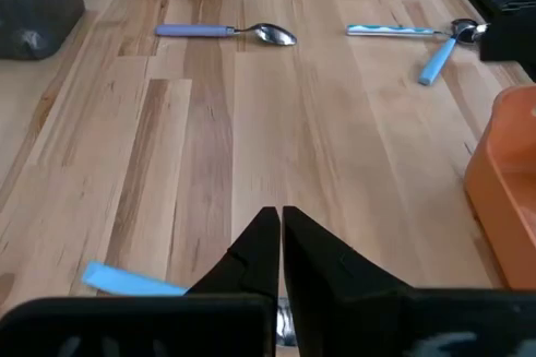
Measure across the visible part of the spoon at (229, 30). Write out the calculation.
Real size ≈ 16.2 cm
Opposite edges: (160, 25), (295, 36)
Apparent size = √((295 − 160)² + (36 − 25)²) = 135 px
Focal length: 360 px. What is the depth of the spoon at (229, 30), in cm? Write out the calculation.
Depth = focal length × real size ÷ apparent size = 360 × 16.2 ÷ 135 = 43.2 cm
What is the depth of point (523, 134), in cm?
28.5
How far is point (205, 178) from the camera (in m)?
0.293
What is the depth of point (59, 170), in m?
0.295
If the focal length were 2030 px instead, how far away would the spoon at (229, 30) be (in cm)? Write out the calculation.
Depth = focal length × real size ÷ apparent size = 2030 × 16.2 ÷ 135 = 243.6 cm
